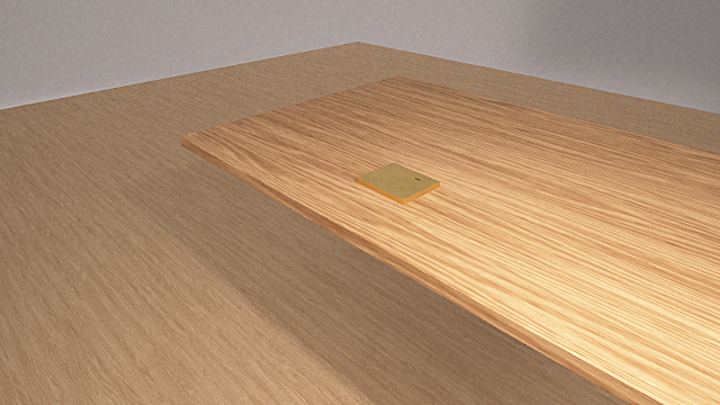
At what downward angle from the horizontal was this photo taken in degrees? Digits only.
30
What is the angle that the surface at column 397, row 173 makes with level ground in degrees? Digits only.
0
